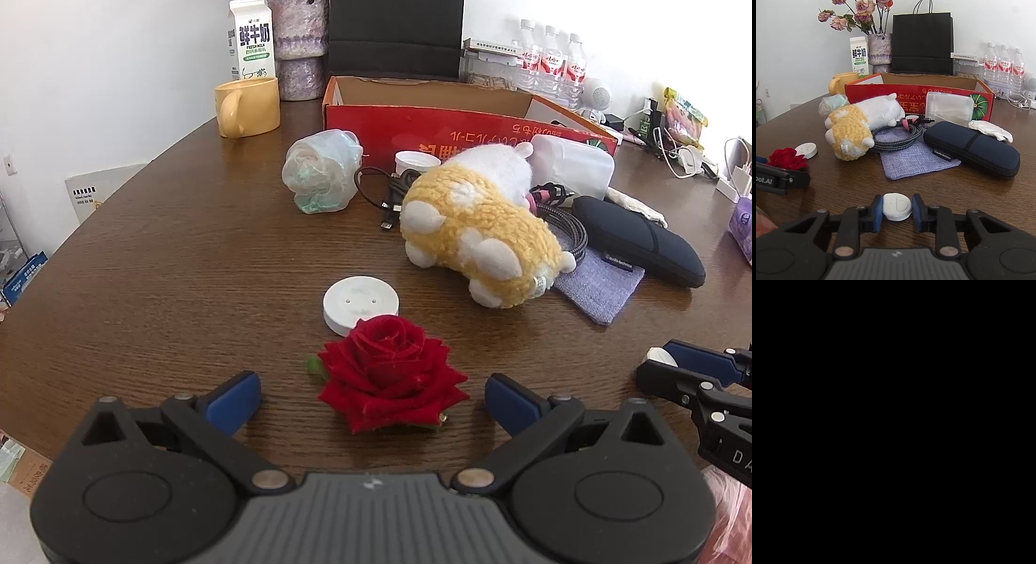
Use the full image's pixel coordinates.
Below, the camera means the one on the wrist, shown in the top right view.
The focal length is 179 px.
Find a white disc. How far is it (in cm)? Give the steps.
Pixel: (897, 206)
Edge pixels: (897, 192), (897, 221)
Apparent size = 221 - 192 = 29 px
Actual size ≈ 2.5 cm
Depth = focal length × actual size / apparent size = 179 × 2.5 / 29 = 15.4 cm
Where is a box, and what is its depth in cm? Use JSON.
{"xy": [919, 97], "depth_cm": 34.8}
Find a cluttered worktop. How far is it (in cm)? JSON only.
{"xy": [1017, 200], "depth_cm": 16.9}
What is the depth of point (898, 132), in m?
0.30
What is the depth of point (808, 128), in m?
0.35
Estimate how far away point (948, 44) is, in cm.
56.5
